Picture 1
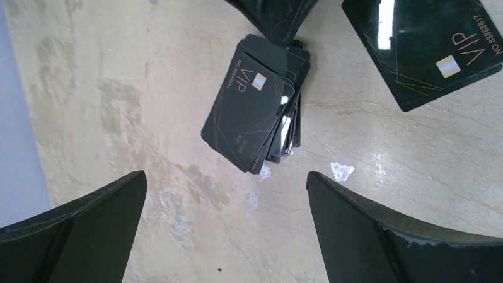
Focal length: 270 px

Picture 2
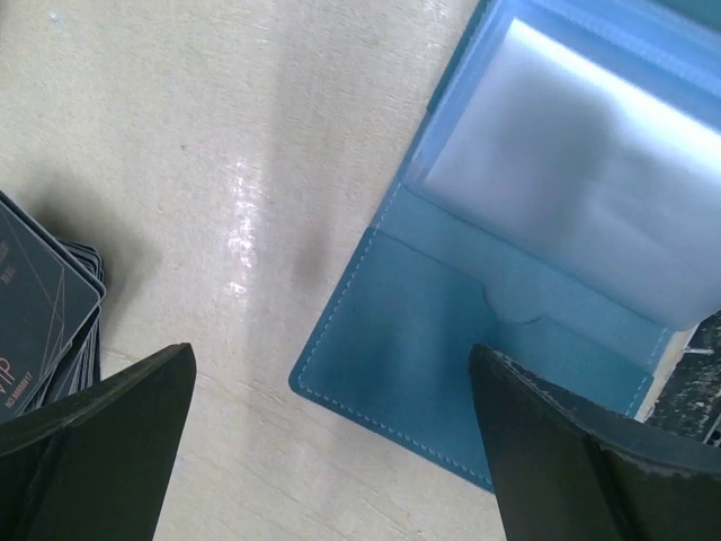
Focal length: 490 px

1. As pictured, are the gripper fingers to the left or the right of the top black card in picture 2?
right
